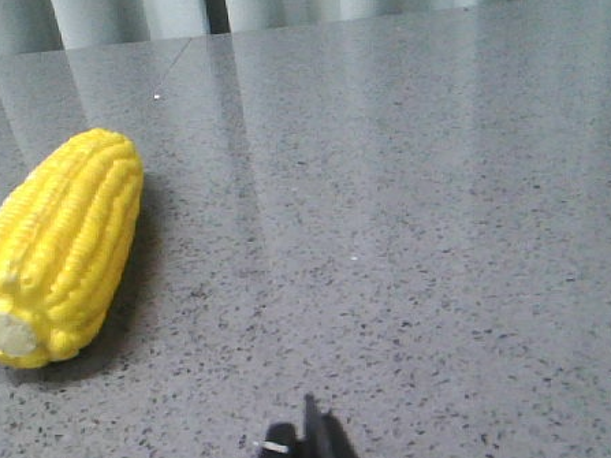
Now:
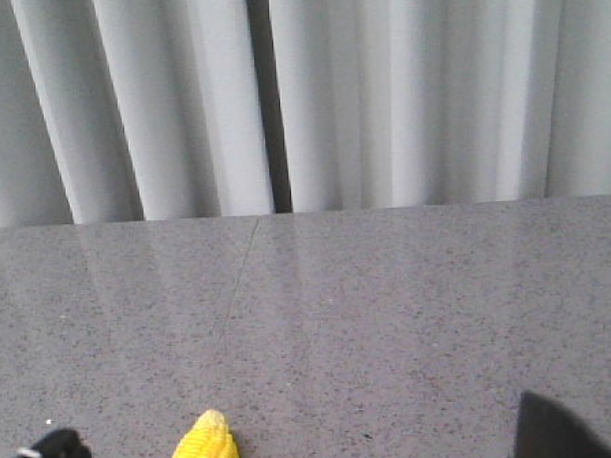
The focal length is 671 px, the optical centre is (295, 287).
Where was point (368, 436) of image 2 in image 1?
[302, 163]
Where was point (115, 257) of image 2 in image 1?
[26, 74]
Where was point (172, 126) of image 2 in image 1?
out of view
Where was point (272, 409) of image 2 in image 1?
[192, 154]
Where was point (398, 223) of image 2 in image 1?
[346, 29]
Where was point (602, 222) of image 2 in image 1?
[569, 10]
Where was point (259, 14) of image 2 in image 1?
out of view
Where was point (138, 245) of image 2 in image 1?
[53, 64]
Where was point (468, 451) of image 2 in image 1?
[419, 162]
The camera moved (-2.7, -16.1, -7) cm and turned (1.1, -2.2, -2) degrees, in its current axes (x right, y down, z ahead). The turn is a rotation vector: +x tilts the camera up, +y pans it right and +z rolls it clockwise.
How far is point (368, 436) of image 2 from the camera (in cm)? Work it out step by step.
Match in image 1: (302, 163)
Lens distortion: small
Corrected for the turn = (302, 163) rotated by (-1.1, 2.2, 2) degrees = (332, 177)
Disparity in y = 177 - 436 = -259 px
Pixels from centre = 177 - 287 = -110 px
Depth = (focal length * move down - pixels from centre * move ahead) / disparity = (671 * (-16.1) - (-110) * (-7)) / (-259) = (-10803.1 - 770) / (-259) = -11573.1 / (-259) = 44.7 cm
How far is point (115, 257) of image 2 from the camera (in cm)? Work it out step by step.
Match in image 1: (26, 74)
Lens distortion: small
Corrected for the turn = (26, 74) rotated by (-1.1, 2.2, 2) degrees = (64, 82)
Disparity in y = 82 - 257 = -175 px
Pixels from centre = 82 - 287 = -205 px
Depth = (focal length * move down - pixels from centre * move ahead) / disparity = (671 * (-16.1) - (-205) * (-7)) / (-175) = (-10803.1 - 1435) / (-175) = -12238.1 / (-175) = 69.9 cm
